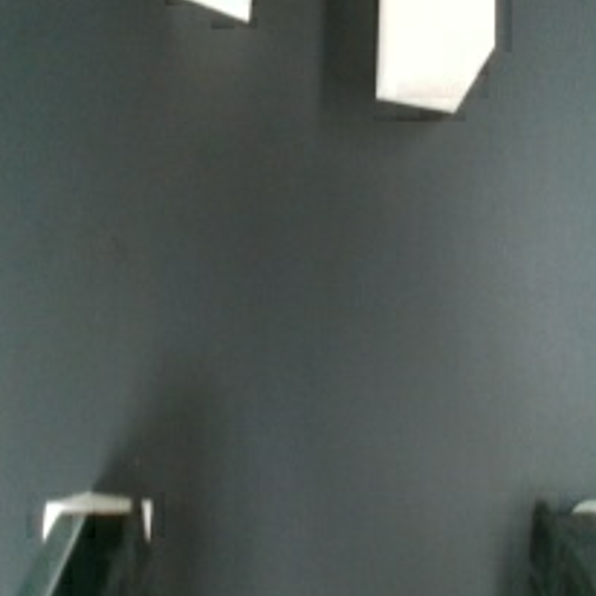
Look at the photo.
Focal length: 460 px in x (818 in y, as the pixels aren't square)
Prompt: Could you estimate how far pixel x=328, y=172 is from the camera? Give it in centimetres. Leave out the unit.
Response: 16.7

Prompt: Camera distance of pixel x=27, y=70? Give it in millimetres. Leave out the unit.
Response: 162

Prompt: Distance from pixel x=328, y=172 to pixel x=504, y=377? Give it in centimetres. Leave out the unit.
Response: 7.6

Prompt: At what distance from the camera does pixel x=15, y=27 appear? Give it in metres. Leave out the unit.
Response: 0.163

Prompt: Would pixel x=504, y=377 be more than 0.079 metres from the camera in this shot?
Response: Yes

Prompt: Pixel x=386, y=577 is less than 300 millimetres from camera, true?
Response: Yes

